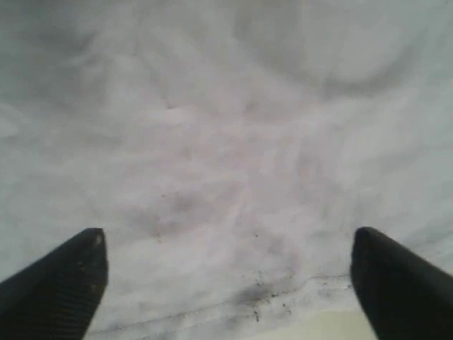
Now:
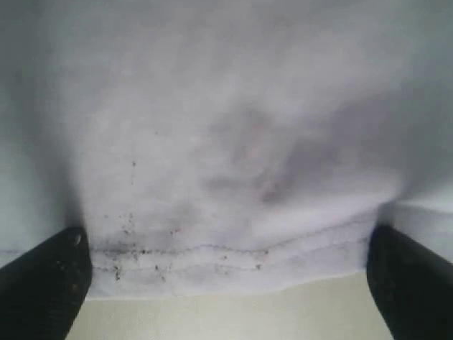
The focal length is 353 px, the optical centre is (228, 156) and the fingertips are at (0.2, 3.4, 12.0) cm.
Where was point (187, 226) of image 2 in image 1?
[298, 268]
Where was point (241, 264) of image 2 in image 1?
[337, 286]
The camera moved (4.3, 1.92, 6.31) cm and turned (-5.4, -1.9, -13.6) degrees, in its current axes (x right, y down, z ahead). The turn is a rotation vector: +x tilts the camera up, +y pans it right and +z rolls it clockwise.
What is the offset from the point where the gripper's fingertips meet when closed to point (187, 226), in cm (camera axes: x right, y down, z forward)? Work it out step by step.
Match in image 1: (298, 268)
Lens distortion: small
Without the rotation = (298, 268) rotated by (5.4, 1.9, 13.6) degrees = (284, 247)
Parallax in x = 284 - 187 = 97 px
Pixels from centre = 284 - 228 = 56 px
Depth = (focal length × move right - pixels from centre × move ahead) / parallax = (353 × 4.3 - 56 × 6.31) / 97 = (1517.9 - 353.36) / 97 = 1164.54 / 97 = 12.0 cm
Right of the camera = (x - centre x) × depth / focal length = (187 - 228) × 12.0 / 353 = -1.4 cm
Down from the camera = (y - centre y) × depth / focal length = (226 - 156) × 12.0 / 353 = 2.4 cm
Offset = (right, down, depth) - fingertips = (-1.4, 2.4, 12.0) - (0.2, 3.4, 12.0) = (-1.6, -1.0, 0.0) cm
Between the fingers? yes
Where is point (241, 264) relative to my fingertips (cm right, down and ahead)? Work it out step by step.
Match in image 1: (337, 286)
Lens distortion: small
Without the rotation = (337, 286) rotated by (5.4, 1.9, 13.6) degrees = (317, 273)
Parallax in x = 317 - 241 = 76 px
Pixels from centre = 317 - 228 = 89 px
Depth = (focal length × move right - pixels from centre × move ahead) / parallax = (353 × 4.3 - 89 × 6.31) / 76 = (1517.9 - 561.59) / 76 = 956.31 / 76 = 12.6 cm
Right of the camera = (x - centre x) × depth / focal length = (241 - 228) × 12.6 / 353 = 0.5 cm
Down from the camera = (y - centre y) × depth / focal length = (264 - 156) × 12.6 / 353 = 3.9 cm
Offset = (right, down, depth) - fingertips = (0.5, 3.9, 12.6) - (0.2, 3.4, 12.0) = (0.3, 0.5, 0.6) cm
Between the fingers? yes
